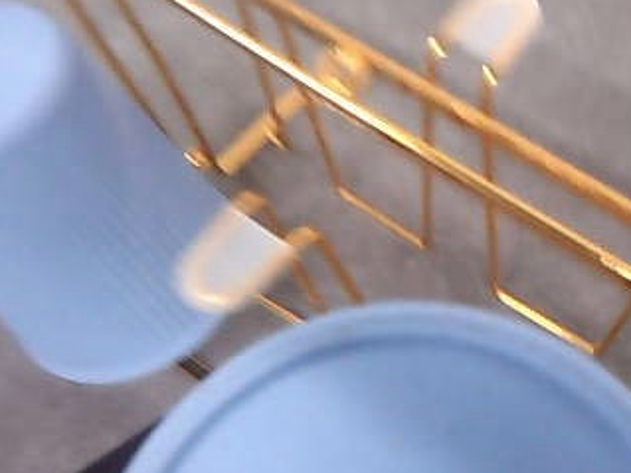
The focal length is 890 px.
Distance, point x=325, y=361 to point x=202, y=315? Answer in centimetres. Answer: 22.4 cm
Point x=382, y=147 vs point x=325, y=361, which is nearer the lens? Answer: point x=325, y=361
Which one is more in the foreground, point x=202, y=315 or point x=10, y=101? Answer: point x=10, y=101
How far is point x=206, y=388 from me, looking through this camera? Answer in centimetres. Answer: 8.6 cm
which is nearer, point x=600, y=22 or point x=163, y=262 Answer: point x=163, y=262
